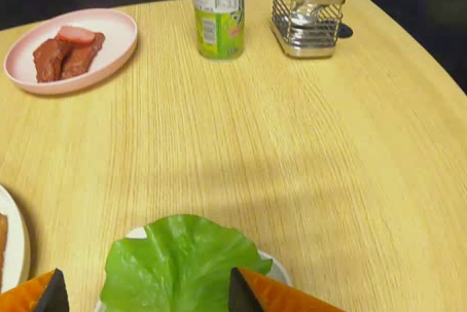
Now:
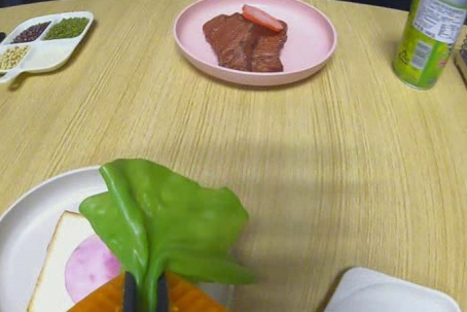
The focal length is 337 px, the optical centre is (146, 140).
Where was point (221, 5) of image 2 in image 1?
[49, 30]
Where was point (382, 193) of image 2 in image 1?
[174, 160]
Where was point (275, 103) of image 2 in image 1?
[82, 104]
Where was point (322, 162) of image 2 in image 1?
[116, 145]
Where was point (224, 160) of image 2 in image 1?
[36, 157]
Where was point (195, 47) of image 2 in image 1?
[22, 71]
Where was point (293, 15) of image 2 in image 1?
[108, 25]
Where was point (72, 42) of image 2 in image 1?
out of view
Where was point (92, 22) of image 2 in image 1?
out of view
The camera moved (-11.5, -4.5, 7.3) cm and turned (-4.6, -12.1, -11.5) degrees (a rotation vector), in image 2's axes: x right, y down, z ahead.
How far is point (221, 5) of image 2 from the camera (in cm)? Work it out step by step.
Match in image 1: (49, 30)
Lens distortion: too large to triangulate
Depth ≈ 45.7 cm
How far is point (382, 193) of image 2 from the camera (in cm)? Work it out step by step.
Match in image 1: (174, 160)
Lens distortion: too large to triangulate
Depth ≈ 24.1 cm
